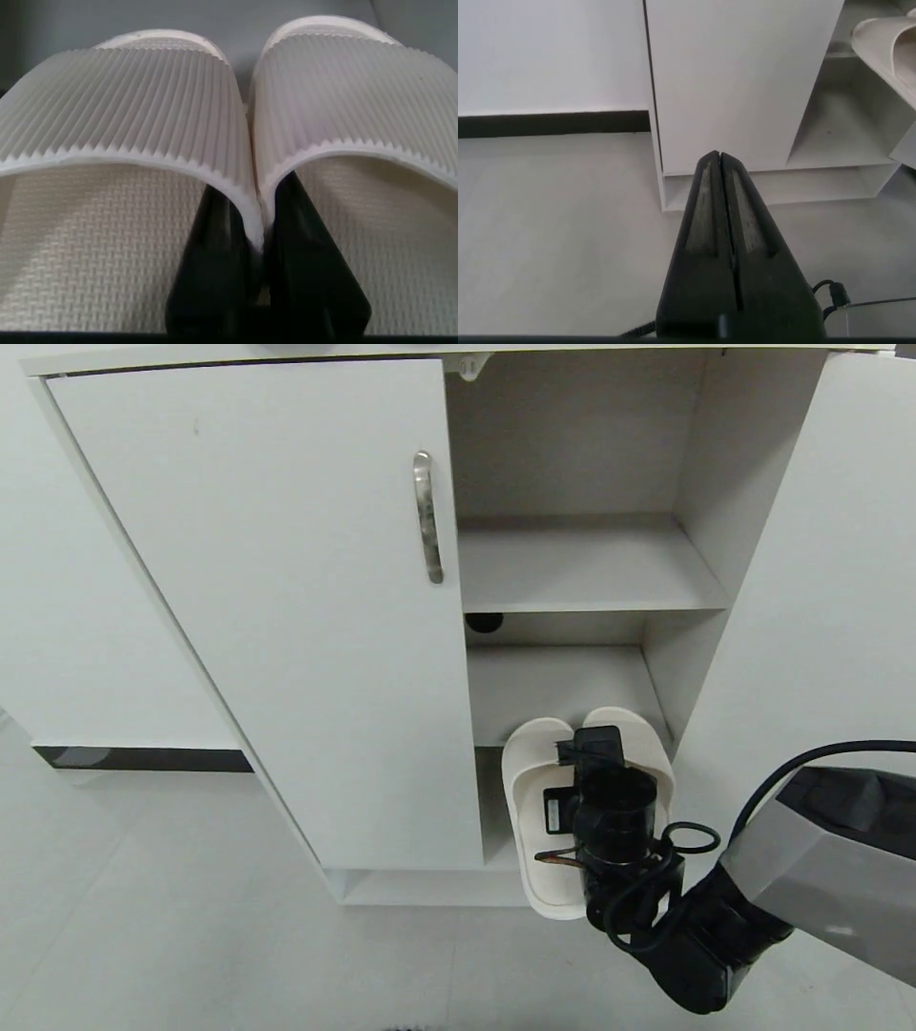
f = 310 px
(1) Check whether the spot at (881, 295) lies at a greater depth than the spot at (786, 26).
Solution: Yes.
(2) how far apart the spot at (789, 140) and the spot at (503, 287)
Solution: ~54.0 cm.
(3) Report the depth value at the spot at (778, 133).
Solution: ~49.4 cm.
(4) Between the spot at (503, 287) and the spot at (641, 101), which is at greater depth?
Solution: The spot at (641, 101).
(5) Going by depth from the camera, is the spot at (861, 136) the nearer one relative to the spot at (789, 140)?
Solution: No.
(6) How far is the spot at (778, 133) to the spot at (641, 101)?
Solution: ~35.7 cm.
(7) The spot at (861, 136) from the spot at (881, 295), distance?
Solution: ~29.0 cm.
